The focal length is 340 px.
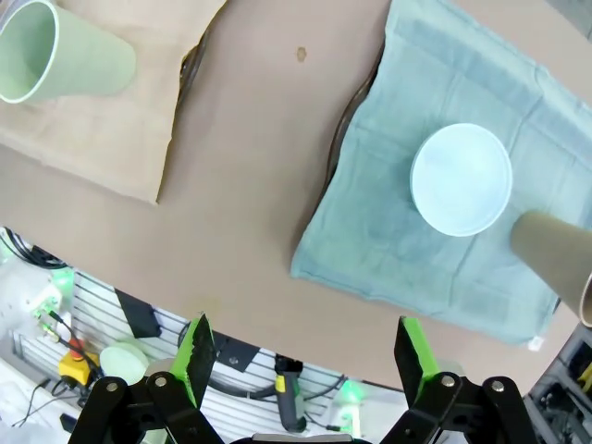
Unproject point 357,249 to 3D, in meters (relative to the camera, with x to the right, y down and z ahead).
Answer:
(0.063, 0.022, 0.365)

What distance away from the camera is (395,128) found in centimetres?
32.8

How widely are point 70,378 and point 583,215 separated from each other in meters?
0.975

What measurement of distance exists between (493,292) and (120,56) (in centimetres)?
51.6

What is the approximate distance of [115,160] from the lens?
34.2 centimetres

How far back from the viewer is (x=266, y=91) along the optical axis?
33.0cm

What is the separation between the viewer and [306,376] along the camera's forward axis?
2.055 feet

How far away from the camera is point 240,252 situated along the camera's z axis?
38.7 centimetres

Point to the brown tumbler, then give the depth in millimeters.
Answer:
(553,259), 278 millimeters

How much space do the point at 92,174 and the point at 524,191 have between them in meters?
0.525

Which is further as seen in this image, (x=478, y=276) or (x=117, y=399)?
(x=478, y=276)

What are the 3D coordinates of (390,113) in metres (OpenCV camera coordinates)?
(0.093, -0.119, 0.322)

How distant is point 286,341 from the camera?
42.7 centimetres

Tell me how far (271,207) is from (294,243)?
1.95 inches

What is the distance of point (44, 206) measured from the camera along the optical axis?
37.0cm

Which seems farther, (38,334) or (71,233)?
(38,334)

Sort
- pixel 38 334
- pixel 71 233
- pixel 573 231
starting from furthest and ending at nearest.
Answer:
pixel 38 334
pixel 71 233
pixel 573 231

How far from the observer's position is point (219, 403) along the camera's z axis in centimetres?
65.5
